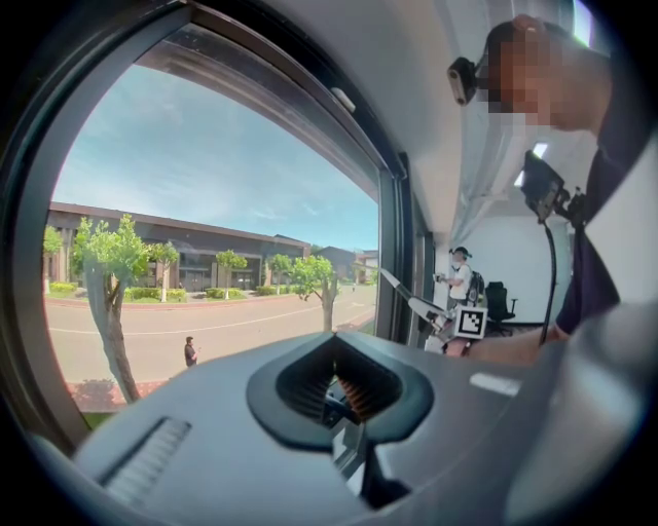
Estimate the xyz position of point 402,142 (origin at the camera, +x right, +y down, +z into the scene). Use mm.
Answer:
(286, -459, 490)

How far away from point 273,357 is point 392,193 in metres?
0.65

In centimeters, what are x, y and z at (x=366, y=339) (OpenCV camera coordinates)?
(2.3, 5.1, 9.1)

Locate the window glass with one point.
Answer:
[216,195]

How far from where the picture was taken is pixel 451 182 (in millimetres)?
667

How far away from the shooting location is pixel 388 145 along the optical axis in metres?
0.39

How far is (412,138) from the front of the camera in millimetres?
456

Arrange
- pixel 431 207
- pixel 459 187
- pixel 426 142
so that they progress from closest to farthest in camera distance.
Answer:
pixel 426 142
pixel 459 187
pixel 431 207

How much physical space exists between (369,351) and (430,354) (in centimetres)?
3.3

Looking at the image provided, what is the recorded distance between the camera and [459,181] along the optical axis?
0.64m

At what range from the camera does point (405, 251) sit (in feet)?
1.82

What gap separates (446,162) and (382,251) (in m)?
0.53

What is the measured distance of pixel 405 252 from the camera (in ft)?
1.82

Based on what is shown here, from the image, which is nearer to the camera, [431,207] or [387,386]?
[387,386]

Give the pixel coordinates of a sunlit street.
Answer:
(205, 327)

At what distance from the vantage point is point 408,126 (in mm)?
410

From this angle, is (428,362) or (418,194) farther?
(418,194)

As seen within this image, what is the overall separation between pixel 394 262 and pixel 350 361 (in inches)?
20.75

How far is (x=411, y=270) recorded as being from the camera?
0.55 meters
